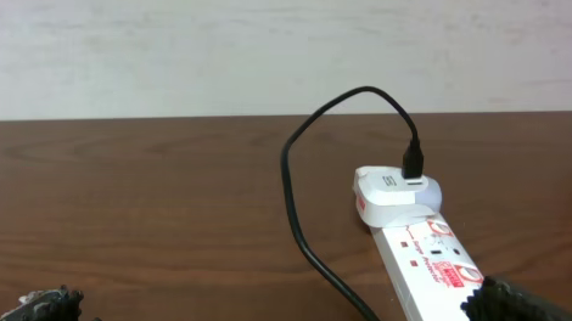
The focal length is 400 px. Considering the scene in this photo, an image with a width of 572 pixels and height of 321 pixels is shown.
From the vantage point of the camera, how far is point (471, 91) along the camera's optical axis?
62.9 cm

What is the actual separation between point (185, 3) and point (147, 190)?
264mm

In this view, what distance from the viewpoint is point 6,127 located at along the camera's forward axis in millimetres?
566

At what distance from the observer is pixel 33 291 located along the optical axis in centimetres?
29.9

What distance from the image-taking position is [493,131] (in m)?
0.577

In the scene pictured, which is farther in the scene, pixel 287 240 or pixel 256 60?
pixel 256 60

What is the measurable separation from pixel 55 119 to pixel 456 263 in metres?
0.581

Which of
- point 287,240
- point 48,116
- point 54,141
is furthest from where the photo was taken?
point 48,116

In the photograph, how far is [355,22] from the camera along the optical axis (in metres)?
0.566

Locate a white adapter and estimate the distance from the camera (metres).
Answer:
[396,189], 0.342 metres

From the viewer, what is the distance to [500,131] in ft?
1.893

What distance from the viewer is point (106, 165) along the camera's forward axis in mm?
472

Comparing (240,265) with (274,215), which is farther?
(274,215)

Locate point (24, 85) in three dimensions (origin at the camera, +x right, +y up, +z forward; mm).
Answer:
(-384, 110, 561)

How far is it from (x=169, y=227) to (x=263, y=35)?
31.5 centimetres

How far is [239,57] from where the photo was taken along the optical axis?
57.2 centimetres

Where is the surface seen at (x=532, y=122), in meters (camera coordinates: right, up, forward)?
(0.367, 0.057, 0.609)

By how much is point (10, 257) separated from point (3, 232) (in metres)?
0.044
